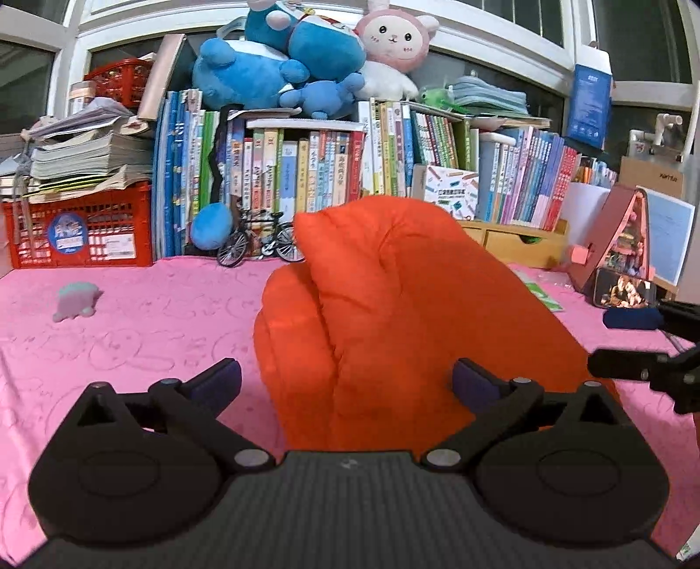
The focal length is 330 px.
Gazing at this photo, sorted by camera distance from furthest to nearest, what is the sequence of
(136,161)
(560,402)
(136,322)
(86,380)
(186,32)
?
1. (186,32)
2. (136,161)
3. (136,322)
4. (86,380)
5. (560,402)

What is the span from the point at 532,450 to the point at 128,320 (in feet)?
1.259

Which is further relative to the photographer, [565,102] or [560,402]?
[565,102]

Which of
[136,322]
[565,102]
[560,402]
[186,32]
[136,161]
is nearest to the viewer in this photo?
[560,402]

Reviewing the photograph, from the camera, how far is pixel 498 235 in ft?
1.947

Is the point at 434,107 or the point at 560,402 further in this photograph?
the point at 434,107

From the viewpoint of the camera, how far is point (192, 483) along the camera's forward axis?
4.6cm

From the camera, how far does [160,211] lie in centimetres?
45.9

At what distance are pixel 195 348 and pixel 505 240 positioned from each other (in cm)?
57.3

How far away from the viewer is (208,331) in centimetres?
31.2

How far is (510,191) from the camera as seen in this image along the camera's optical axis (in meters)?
0.595

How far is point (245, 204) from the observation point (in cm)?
52.2

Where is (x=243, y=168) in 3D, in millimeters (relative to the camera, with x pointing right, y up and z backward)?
(-176, 189, -501)

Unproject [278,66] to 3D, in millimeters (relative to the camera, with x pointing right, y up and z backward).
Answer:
(-118, 358, -449)

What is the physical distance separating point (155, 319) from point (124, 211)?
9.43 inches

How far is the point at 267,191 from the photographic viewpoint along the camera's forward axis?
0.528m

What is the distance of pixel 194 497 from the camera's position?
42mm

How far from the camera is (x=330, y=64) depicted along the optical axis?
1.530ft

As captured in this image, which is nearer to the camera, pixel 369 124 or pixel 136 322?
pixel 136 322

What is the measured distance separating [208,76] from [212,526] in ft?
1.869

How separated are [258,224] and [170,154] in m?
0.195

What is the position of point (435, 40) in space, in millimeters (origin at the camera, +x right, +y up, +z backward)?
(203, 569, -597)

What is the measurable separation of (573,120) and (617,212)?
0.268 meters
